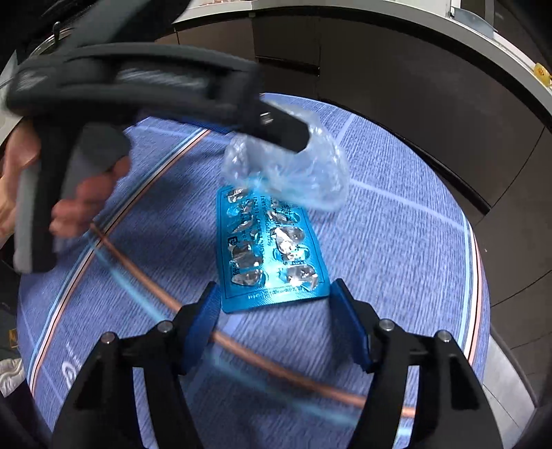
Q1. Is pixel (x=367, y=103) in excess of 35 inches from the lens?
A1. no

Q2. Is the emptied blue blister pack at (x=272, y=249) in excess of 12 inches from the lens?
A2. no

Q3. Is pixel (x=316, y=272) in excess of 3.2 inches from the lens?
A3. yes

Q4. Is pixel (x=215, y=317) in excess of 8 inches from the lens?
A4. no

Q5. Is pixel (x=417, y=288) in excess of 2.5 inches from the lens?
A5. yes

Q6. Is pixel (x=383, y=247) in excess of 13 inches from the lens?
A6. no

